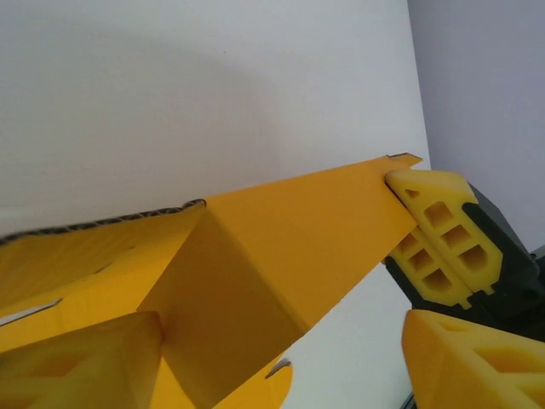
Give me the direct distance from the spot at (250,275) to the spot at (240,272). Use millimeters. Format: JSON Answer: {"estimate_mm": 3}
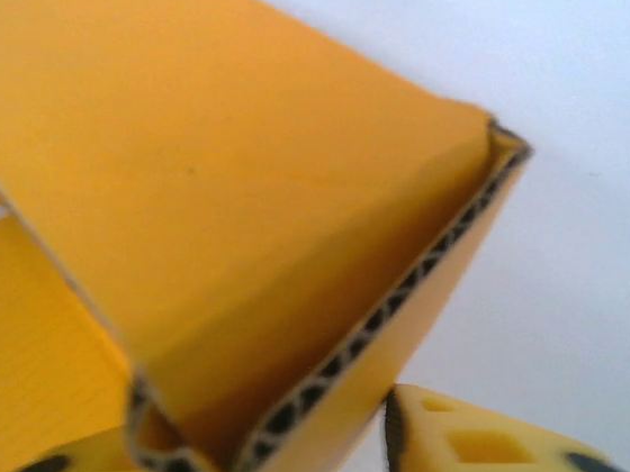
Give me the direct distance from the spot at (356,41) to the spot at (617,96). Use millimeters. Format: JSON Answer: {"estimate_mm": 140}
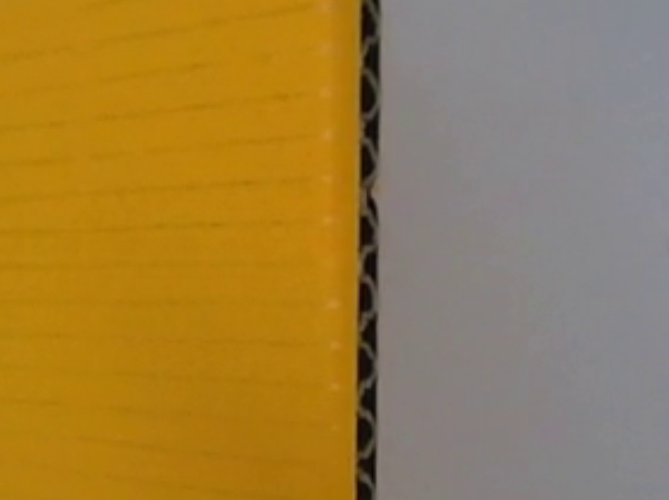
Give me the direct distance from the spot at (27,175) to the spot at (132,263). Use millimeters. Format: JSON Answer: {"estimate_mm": 21}
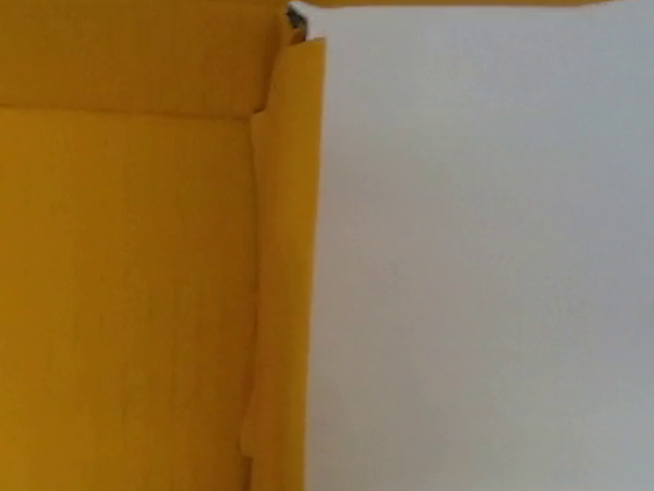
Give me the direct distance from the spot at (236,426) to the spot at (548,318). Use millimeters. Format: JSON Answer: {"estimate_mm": 68}
